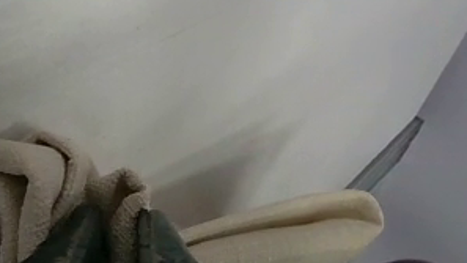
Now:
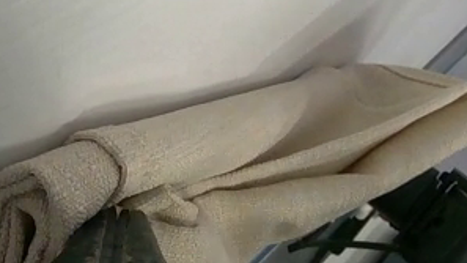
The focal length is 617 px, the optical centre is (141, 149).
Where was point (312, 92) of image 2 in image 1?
out of view
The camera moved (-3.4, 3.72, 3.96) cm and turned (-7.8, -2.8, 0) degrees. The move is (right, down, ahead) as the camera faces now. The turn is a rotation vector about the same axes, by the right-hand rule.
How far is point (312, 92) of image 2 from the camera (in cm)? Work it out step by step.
In image 1: out of view, so can't triangulate
Depth ≈ 22.4 cm
